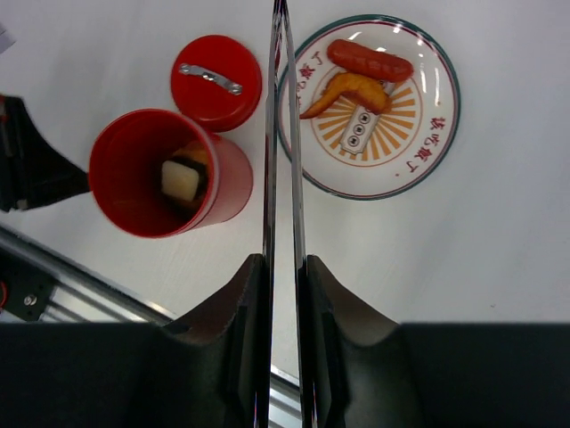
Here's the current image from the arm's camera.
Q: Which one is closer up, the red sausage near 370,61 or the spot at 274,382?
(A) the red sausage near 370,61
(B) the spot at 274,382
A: A
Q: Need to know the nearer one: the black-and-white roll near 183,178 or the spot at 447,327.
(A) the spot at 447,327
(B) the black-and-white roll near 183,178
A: A
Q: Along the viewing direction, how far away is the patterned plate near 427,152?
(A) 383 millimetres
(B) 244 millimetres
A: A
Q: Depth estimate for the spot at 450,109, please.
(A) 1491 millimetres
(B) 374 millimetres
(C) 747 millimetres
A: B
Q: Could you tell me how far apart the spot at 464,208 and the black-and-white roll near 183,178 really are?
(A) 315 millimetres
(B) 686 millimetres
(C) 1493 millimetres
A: A
